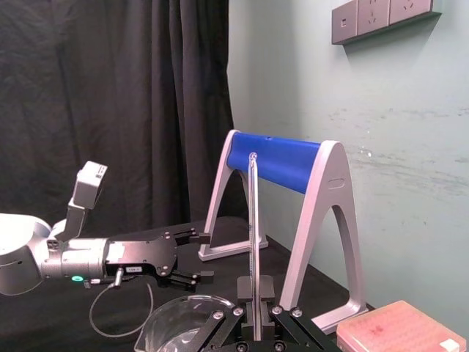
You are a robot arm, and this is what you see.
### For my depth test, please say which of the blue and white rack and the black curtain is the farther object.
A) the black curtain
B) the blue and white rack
A

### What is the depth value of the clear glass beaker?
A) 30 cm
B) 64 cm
A

